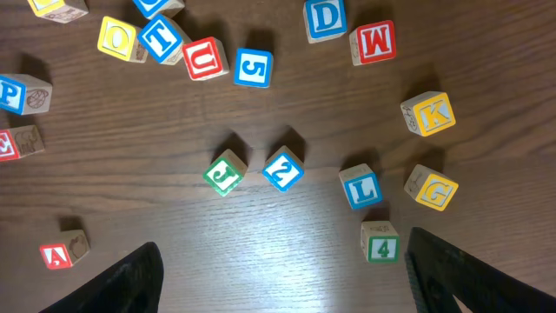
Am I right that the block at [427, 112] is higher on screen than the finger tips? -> yep
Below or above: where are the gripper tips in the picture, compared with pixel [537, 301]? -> above
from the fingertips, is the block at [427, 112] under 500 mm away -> yep
